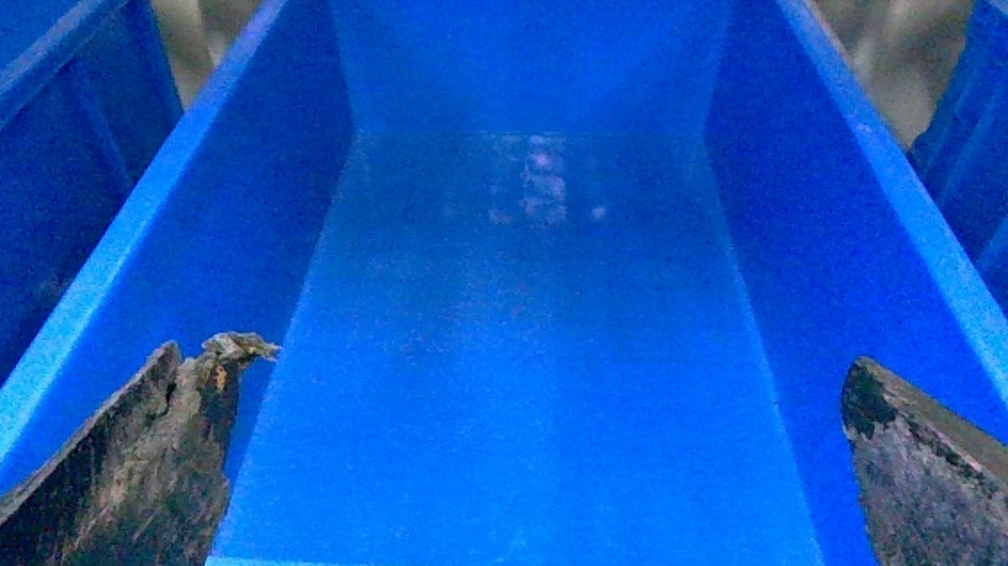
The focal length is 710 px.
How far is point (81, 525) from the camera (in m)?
0.071
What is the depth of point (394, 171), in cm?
61.4
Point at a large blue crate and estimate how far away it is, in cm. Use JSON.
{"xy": [572, 219], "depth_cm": 55.9}
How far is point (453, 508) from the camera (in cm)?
37.8
